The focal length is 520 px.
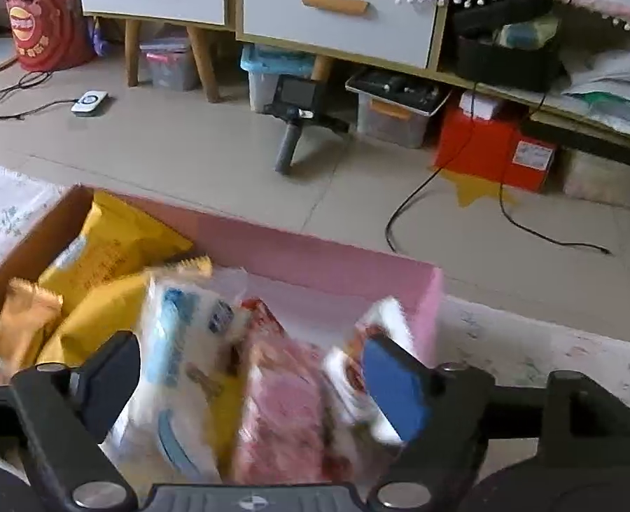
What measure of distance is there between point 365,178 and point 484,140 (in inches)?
9.56

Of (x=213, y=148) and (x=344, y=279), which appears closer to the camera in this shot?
(x=344, y=279)

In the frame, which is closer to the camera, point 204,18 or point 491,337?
point 491,337

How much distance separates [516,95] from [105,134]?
81.6 centimetres

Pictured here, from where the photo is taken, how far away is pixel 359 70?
37.95 inches

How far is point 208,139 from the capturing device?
1.020 m

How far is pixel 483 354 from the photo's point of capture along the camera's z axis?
314mm

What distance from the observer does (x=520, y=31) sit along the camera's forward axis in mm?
749

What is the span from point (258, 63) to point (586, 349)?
2.885ft

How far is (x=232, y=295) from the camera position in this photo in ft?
0.842

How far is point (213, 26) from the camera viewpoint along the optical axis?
94.6 centimetres

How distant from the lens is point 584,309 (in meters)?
0.787

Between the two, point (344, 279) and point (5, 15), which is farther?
point (5, 15)

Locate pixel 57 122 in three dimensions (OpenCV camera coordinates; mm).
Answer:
(-570, -293, 1028)

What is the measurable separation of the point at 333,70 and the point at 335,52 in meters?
0.089

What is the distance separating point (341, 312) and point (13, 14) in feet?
4.212

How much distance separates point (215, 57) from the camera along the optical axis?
109.5 cm

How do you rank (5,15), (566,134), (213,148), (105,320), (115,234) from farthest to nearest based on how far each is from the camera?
(5,15)
(213,148)
(566,134)
(115,234)
(105,320)

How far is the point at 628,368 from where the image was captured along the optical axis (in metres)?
0.310

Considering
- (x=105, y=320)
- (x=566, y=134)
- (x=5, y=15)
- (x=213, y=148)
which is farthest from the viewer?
(x=5, y=15)

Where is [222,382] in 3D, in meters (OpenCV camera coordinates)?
(-0.041, 0.057, 0.226)

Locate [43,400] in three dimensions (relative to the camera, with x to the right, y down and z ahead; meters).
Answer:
(-0.045, 0.025, 0.076)

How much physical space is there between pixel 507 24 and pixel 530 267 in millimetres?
408
